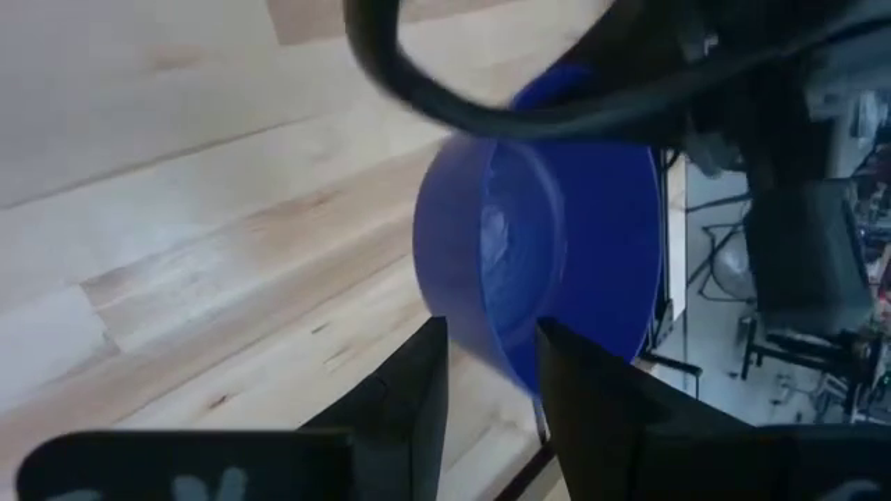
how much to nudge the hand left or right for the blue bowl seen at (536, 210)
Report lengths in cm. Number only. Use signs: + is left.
-3
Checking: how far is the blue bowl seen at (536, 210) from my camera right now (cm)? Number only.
19
